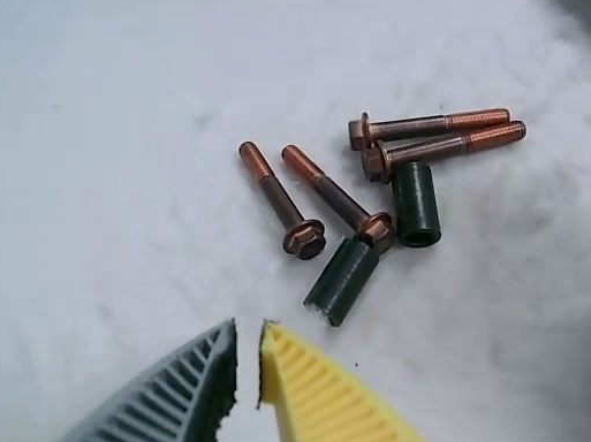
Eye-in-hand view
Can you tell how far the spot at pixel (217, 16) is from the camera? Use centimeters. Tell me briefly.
I'd estimate 37.6 cm.
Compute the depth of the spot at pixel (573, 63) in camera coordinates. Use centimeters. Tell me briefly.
I'd say 28.5 cm.
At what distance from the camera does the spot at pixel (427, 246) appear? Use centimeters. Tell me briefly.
Roughly 25.0 cm.
